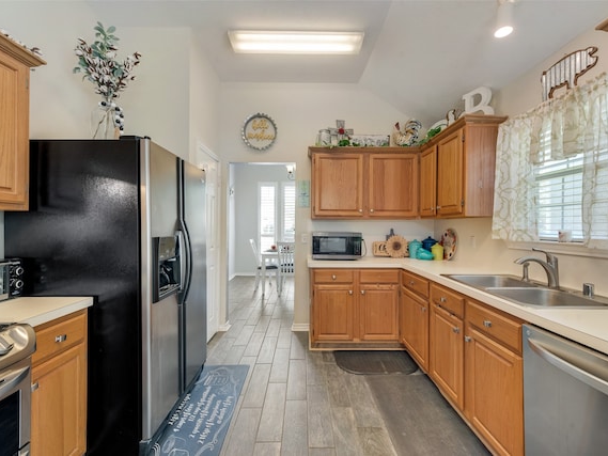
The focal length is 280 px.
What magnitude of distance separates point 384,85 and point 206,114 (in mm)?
1997

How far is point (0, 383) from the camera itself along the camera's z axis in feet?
3.09

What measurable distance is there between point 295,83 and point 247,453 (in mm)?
3531

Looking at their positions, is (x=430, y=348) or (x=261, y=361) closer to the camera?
(x=430, y=348)

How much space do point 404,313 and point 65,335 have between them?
102 inches

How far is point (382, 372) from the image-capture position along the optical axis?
2517 millimetres

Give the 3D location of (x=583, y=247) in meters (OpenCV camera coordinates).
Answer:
(1.64, 0.11, 1.66)

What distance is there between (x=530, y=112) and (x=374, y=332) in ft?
7.43

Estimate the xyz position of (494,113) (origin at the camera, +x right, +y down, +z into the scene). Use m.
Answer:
(1.66, -1.00, 2.46)

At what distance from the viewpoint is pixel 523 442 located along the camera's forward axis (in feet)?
4.26

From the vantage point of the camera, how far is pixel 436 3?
206 centimetres

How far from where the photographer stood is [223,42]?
2.64 m

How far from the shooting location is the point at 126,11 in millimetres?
2298

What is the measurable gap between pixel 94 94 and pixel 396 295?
321 cm

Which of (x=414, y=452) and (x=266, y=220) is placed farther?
(x=266, y=220)

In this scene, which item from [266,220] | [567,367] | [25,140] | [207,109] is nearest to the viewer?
[567,367]

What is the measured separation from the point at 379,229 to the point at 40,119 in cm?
322

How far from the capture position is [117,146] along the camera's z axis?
1.55 m

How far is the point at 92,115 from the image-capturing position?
7.36 feet

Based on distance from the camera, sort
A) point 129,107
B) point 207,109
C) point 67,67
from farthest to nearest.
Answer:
point 207,109, point 129,107, point 67,67

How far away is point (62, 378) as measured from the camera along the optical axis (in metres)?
1.33

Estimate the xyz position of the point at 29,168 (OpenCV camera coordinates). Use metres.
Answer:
(-1.46, -0.32, 1.50)

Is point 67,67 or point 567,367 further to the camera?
point 67,67
